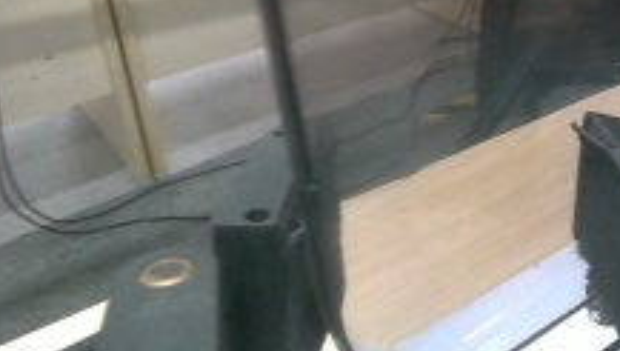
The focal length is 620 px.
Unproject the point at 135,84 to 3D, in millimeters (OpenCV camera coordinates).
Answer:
(-356, -192, 1336)

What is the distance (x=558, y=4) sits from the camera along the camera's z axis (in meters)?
0.10

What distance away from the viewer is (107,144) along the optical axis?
1.60 metres

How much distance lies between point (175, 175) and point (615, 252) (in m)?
1.46

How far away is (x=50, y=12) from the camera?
3.822ft

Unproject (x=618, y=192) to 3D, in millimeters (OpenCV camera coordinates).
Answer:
(43, 3, 82)

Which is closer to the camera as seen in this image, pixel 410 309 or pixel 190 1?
pixel 410 309

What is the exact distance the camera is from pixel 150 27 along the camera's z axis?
1.29 m

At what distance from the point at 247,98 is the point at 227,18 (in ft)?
1.31

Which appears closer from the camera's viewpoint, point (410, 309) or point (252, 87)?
point (410, 309)

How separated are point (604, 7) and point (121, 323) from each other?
98 millimetres

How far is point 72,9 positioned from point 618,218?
1.24 meters

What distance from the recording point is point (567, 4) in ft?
0.34

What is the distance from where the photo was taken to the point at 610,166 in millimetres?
86

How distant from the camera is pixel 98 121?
5.232ft

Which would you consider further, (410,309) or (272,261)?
(410,309)

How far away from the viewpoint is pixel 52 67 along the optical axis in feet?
4.00

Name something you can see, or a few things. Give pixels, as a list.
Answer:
- wooden board [530,198]
